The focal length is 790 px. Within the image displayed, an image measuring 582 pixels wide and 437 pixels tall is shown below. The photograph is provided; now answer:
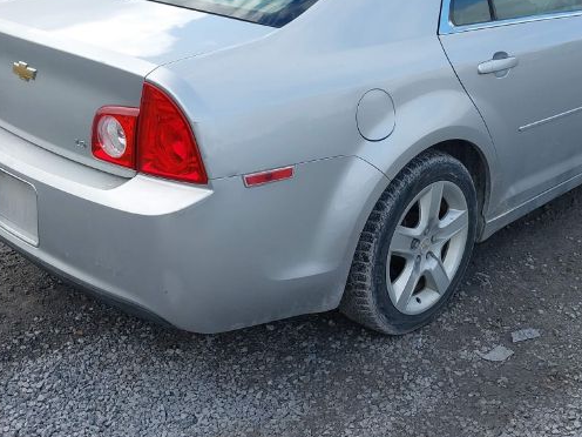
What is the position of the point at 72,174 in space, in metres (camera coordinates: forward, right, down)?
(2.63, -0.71, -0.15)

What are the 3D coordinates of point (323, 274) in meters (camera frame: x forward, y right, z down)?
(2.70, 0.11, 0.19)

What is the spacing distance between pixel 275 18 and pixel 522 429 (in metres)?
1.62

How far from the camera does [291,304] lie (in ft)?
8.93

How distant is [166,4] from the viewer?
2978 mm

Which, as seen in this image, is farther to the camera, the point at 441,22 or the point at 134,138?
the point at 441,22

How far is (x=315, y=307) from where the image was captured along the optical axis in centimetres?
279

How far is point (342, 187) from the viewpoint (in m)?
2.62

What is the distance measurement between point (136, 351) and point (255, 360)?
452mm

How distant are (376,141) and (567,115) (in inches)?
51.8

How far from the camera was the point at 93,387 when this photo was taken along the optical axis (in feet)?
9.41

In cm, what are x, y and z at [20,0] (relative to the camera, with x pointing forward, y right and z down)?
(321, -109, -88)

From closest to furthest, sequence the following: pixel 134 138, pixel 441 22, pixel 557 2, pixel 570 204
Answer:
pixel 134 138 → pixel 441 22 → pixel 557 2 → pixel 570 204

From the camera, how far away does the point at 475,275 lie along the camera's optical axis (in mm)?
3623

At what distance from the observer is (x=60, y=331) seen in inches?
125

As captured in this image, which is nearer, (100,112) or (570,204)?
(100,112)

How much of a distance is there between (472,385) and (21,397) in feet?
5.15

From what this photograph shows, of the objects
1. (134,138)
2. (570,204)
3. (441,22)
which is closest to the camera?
(134,138)

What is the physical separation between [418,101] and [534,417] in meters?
1.16

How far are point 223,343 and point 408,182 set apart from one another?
37.9 inches

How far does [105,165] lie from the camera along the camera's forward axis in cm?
256

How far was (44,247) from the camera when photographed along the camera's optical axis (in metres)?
2.76
